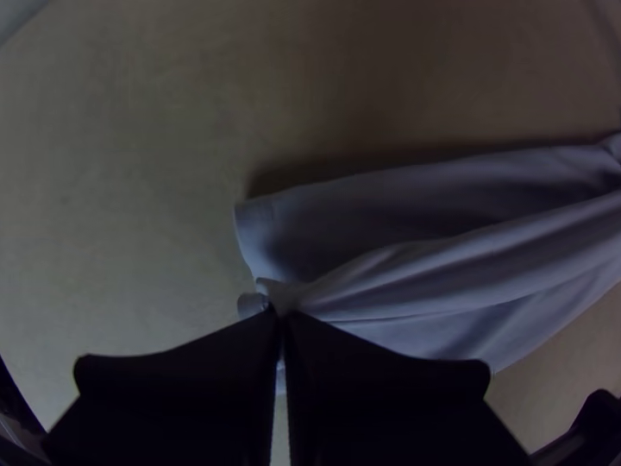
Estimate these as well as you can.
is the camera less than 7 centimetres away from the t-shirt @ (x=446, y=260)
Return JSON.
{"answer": false}

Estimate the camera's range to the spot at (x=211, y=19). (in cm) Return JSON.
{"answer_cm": 14.3}

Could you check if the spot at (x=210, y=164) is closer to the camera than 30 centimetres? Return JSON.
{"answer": true}

